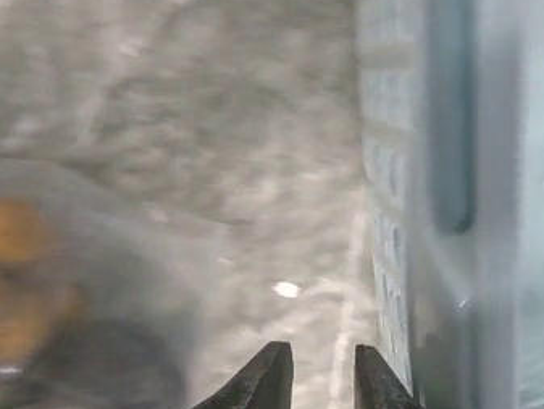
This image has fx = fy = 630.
estimated depth of the surface at (x=110, y=122): 24.9 cm
sensor-to-surface at (x=108, y=320) distance: 24.9 cm
estimated 3D distance, the surface at (x=146, y=47) to the surface at (x=360, y=194): 9.9 cm
the surface at (x=110, y=122) / the surface at (x=104, y=104) distance: 0.7 cm
distance the surface at (x=170, y=18) to the surface at (x=108, y=320): 11.5 cm
the surface at (x=146, y=47) camera distance: 24.5 cm
